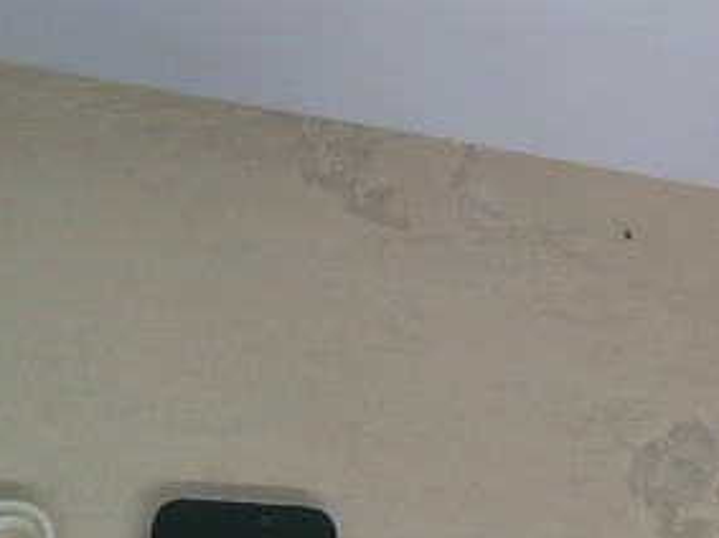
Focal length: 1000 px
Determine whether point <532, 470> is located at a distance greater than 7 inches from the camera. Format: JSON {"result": true}
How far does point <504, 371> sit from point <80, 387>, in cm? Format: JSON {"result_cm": 18.2}
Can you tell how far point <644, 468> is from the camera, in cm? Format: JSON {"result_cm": 43.7}
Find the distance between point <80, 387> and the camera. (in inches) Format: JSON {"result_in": 15.8}
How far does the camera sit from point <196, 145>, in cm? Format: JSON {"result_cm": 47.6}
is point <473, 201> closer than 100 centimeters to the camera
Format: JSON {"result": true}
